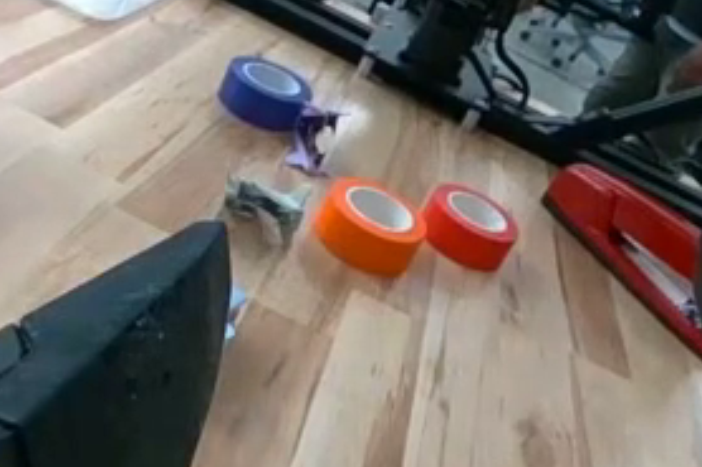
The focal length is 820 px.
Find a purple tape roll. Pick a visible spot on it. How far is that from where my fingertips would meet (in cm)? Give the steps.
Where the fingertips would meet: at (468, 275), depth ≈ 11.0 cm
Purple tape roll: at (266, 92), depth ≈ 55.3 cm
Forward = object depth − fingertip depth = 55.3 − 11.0 = 44.3 cm
Right of the fingertips ≈ -9.5 cm
Down from the fingertips ≈ -4.7 cm
Distance = √(forward² + right² + down²) = √(44.3² + (-9.5)² + (-4.7)²) = 45.6 cm
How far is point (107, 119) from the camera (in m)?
0.479
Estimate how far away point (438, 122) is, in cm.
73.6
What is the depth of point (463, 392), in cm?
40.4
